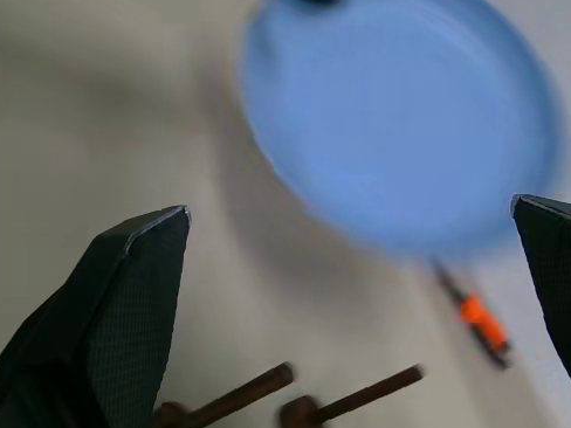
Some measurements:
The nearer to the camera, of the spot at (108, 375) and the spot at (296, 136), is the spot at (108, 375).
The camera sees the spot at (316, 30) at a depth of 10.9 inches.
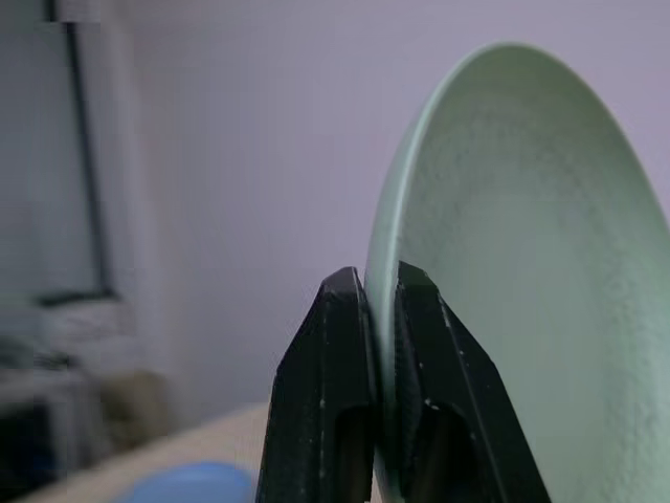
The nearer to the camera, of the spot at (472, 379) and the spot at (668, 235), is the spot at (472, 379).
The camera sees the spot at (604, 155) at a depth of 6.7 inches.
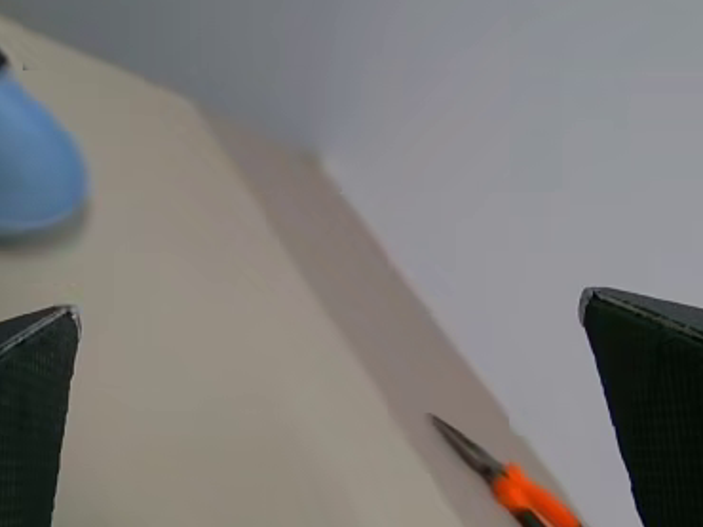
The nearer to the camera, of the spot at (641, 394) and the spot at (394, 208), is the spot at (641, 394).
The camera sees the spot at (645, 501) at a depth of 3.6 inches.
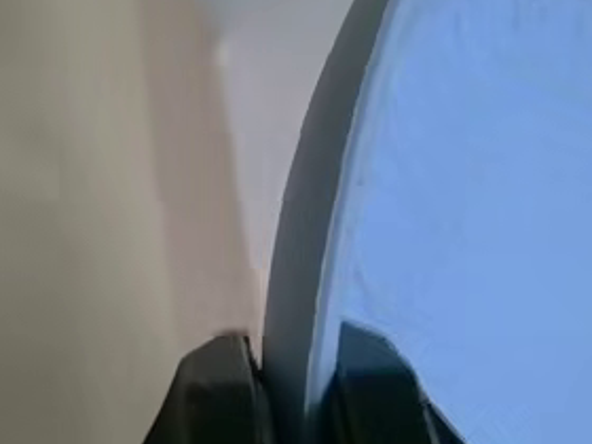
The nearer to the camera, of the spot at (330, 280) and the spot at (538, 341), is the spot at (330, 280).
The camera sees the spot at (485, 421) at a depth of 5.5 inches.
